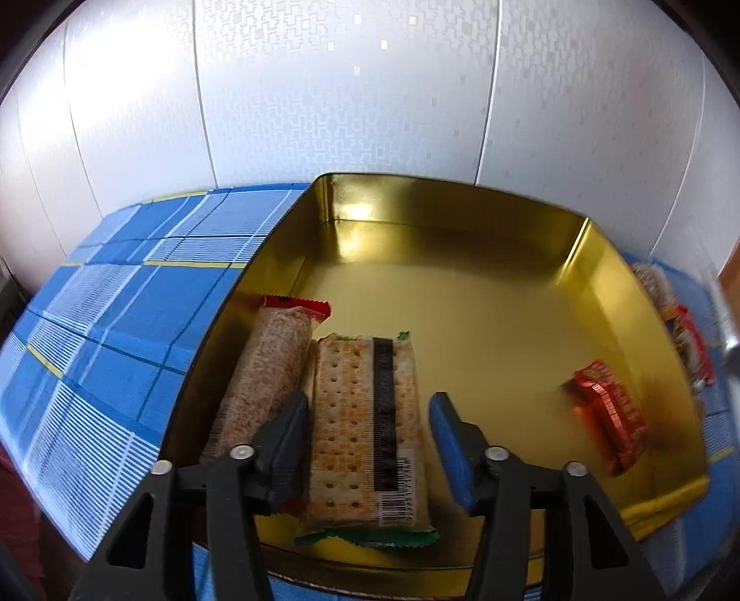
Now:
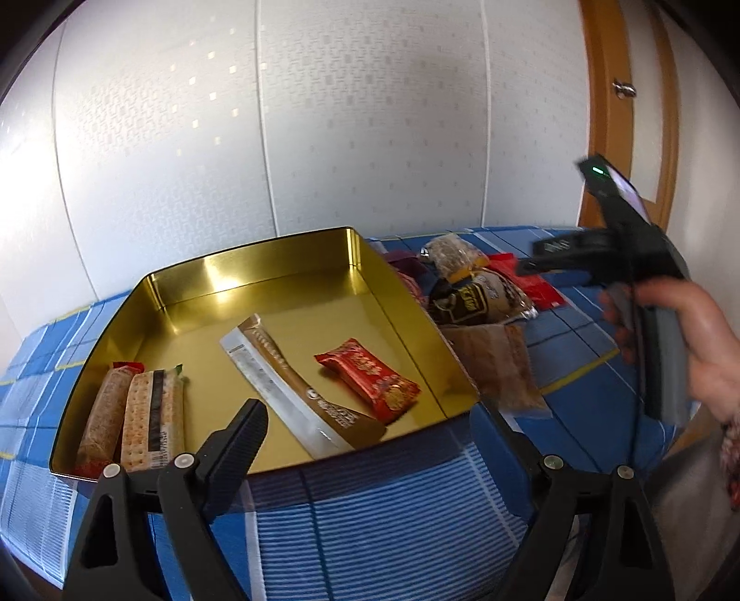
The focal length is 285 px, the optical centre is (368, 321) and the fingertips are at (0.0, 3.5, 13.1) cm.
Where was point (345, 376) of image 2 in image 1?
[602, 411]
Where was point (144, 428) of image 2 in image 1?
[363, 445]
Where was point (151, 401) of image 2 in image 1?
[374, 395]
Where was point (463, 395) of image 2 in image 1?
[694, 478]
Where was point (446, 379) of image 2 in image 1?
[660, 443]
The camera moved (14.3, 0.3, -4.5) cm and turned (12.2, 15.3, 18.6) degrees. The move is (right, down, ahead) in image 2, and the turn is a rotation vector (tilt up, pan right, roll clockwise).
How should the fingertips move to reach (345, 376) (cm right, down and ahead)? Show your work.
In image 1: (602, 411)
Lens distortion: too large to triangulate
Depth by eye: about 20.0 cm
Right of the camera = (x - centre x) * depth / focal length = (345 - 368) * 20.0 / 285 = -1.6 cm
Down from the camera = (y - centre y) * depth / focal length = (376 - 321) * 20.0 / 285 = 3.9 cm
Offset = (right, down, depth) - fingertips = (-1.6, 3.9, 20.0) - (0.0, 3.5, 13.1) = (-1.6, 0.4, 6.9) cm
Between the fingers? no
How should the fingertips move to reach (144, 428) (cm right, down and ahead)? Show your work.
In image 1: (363, 445)
Lens distortion: too large to triangulate
Depth by eye: about 13.8 cm
Right of the camera: about -15.1 cm
Down from the camera: about 7.2 cm
Offset = (right, down, depth) - fingertips = (-15.1, 7.2, 13.8) - (0.0, 3.5, 13.1) = (-15.1, 3.7, 0.7) cm
Between the fingers? no
